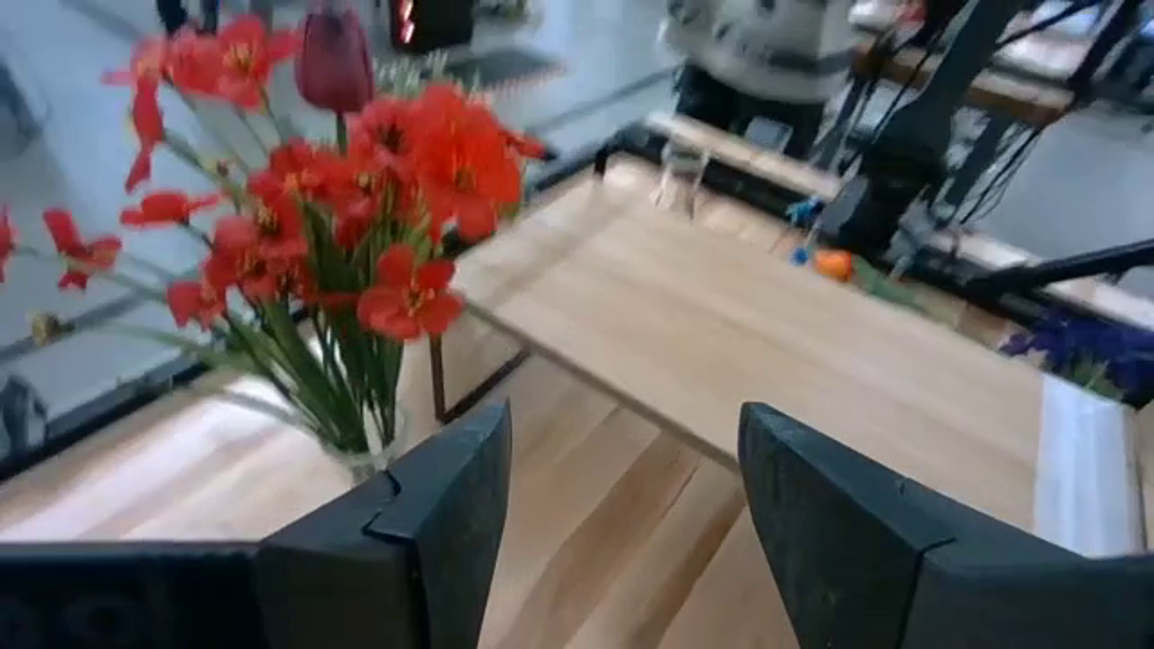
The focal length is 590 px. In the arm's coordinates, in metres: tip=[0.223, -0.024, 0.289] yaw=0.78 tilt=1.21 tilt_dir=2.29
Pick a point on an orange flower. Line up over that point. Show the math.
Orange flower: pixel (410, 307)
Where the gripper would land: below the image
Offset right in the image ~ -0.063 m
Offset up in the image ~ 0.087 m
Image right, in the arm's axes = (cos(yaw), sin(yaw)) = (cos(0.78), sin(0.78)) = (0.711, 0.703)
Image up, in the arm's axes = (-sin(yaw), cos(yaw)) = (-0.703, 0.711)
Move = offset right * image right + offset up * image up = -0.063 * (0.711, 0.703) + 0.087 * (-0.703, 0.711) = (-0.106, 0.018) m
New position = tip + move = (0.223, -0.024) + (-0.106, 0.018) = (0.117, -0.006) m
Length of the move = sqrt((-0.106)**2 + 0.018**2) = 0.108 m
Lined up before moving (within 0.02 m)? 0.108 >= 0.02, so no
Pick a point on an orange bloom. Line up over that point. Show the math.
Orange bloom: pixel (166, 208)
Where the gripper would land: below the image
Offset right in the image ~ -0.175 m
Offset up in the image ~ 0.145 m
Image right, in the arm's axes = (cos(yaw), sin(yaw)) = (cos(0.78), sin(0.78)) = (0.711, 0.703)
Image up, in the arm's axes = (-sin(yaw), cos(yaw)) = (-0.703, 0.711)
Move = offset right * image right + offset up * image up = -0.175 * (0.711, 0.703) + 0.145 * (-0.703, 0.711) = (-0.226, -0.020) m
New position = tip + move = (0.223, -0.024) + (-0.226, -0.020) = (-0.003, -0.044) m
Length of the move = sqrt((-0.226)**2 + (-0.020)**2) = 0.227 m
Lined up before moving (within 0.02 m)? 0.227 >= 0.02, so no
